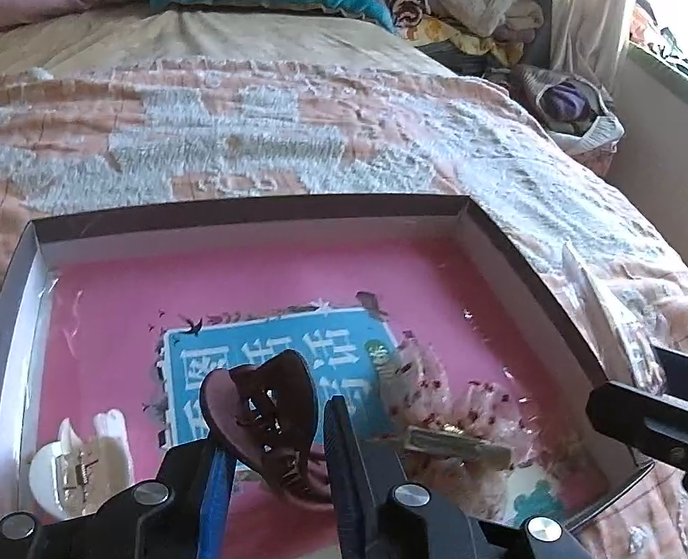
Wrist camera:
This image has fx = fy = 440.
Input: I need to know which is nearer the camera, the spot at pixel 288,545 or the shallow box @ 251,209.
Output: the spot at pixel 288,545
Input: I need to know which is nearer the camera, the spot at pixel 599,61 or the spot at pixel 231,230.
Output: the spot at pixel 231,230
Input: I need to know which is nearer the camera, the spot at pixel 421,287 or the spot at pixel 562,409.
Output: the spot at pixel 562,409
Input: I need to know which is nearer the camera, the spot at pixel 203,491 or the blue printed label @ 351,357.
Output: the spot at pixel 203,491
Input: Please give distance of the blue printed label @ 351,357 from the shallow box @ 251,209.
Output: 11 cm
